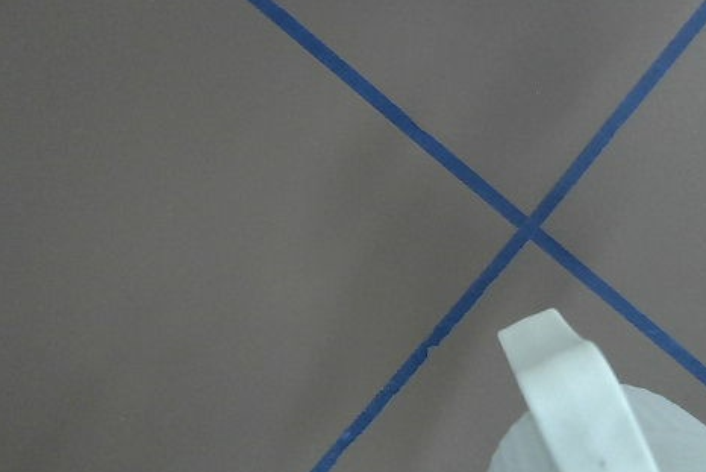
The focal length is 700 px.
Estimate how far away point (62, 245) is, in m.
0.452
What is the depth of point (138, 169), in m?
0.446
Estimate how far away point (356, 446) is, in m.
0.476
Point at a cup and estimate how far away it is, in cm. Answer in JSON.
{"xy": [603, 460], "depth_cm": 14.8}
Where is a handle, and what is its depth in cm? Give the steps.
Position in the image: (573, 393)
Opposite edges: (536, 422), (619, 385)
Size in the image = sqrt((619 - 536)**2 + (422 - 385)**2) = 91 px
True size ~ 2.0 cm
Depth = focal length * true size / size in the image = 700 * 2.0 / 91 = 15.4 cm
